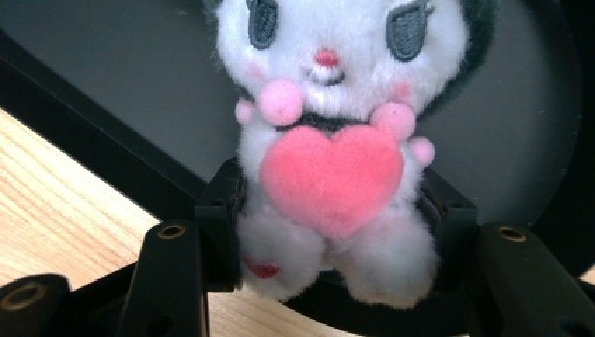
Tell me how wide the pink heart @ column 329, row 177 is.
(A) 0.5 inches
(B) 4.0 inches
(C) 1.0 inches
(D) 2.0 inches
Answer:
(C) 1.0 inches
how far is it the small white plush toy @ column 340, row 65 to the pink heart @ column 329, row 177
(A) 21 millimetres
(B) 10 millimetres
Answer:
(A) 21 millimetres
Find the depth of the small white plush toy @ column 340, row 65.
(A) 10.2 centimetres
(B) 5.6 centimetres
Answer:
(B) 5.6 centimetres
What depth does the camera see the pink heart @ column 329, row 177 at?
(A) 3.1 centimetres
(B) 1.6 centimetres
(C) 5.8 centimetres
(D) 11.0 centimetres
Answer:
(C) 5.8 centimetres
